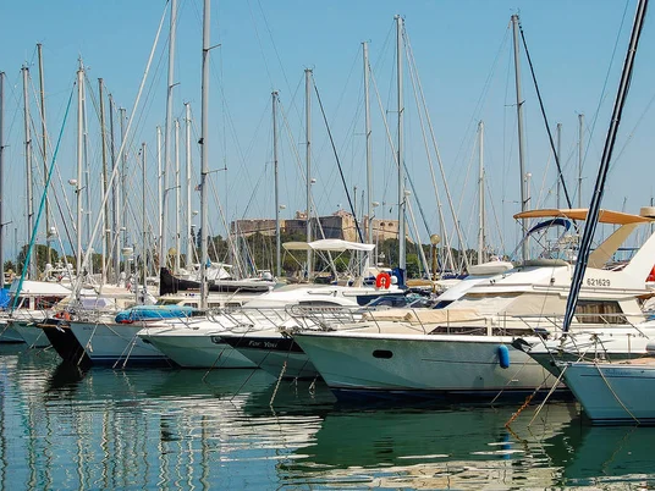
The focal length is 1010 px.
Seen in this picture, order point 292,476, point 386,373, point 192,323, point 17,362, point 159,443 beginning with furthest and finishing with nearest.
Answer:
point 17,362 > point 192,323 > point 386,373 > point 159,443 > point 292,476

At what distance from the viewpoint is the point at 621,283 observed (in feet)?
77.0

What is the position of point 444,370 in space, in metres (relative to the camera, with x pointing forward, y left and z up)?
(20.44, -2.35, -2.53)

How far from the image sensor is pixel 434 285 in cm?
3729

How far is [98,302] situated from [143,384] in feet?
35.5

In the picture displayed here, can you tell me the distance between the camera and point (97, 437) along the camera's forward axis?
18.1m

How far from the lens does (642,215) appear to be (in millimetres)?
25447

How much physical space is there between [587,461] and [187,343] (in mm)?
15027

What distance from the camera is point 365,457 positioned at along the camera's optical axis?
1604 centimetres

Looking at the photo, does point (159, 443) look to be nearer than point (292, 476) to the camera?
No

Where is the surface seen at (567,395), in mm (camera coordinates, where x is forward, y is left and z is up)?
(21429, -5079, -3166)

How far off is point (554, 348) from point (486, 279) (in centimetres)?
664

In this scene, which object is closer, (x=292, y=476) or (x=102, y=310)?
(x=292, y=476)

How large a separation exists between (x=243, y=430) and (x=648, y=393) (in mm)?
7196

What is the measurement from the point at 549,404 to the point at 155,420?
26.1ft

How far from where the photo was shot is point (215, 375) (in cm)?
2787

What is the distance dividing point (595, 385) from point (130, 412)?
969 cm

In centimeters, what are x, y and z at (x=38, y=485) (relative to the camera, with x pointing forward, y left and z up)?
(1427, 406, -337)

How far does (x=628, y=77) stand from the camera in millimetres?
18505

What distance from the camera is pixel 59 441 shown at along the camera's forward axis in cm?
1774

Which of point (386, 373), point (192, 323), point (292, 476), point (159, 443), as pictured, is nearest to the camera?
point (292, 476)

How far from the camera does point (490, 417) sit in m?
19.5

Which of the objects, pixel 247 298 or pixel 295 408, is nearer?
pixel 295 408
